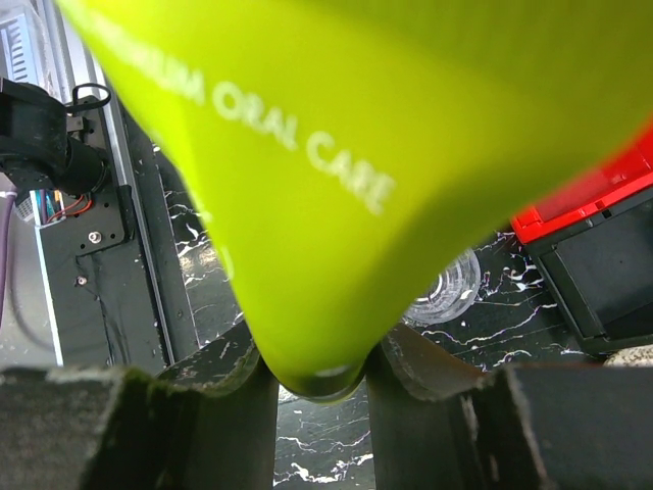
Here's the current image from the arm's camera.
> Along the viewing direction, how far away is point (143,231)?
Approx. 48.5 cm.
> How far apart are point (143,231) and point (34,301) in real space, point to point?
Approx. 16.0 cm.
> Please tell me the depth of point (34,301) as seen from the camera.
Approx. 48.4 cm.
> From the camera, how far is point (82,293)?
Approx. 47.5 cm.
> Depth of point (160,207) from the viewer?
Approx. 48.5 cm.
> the depth at point (2,214)?
Approx. 50.1 cm.
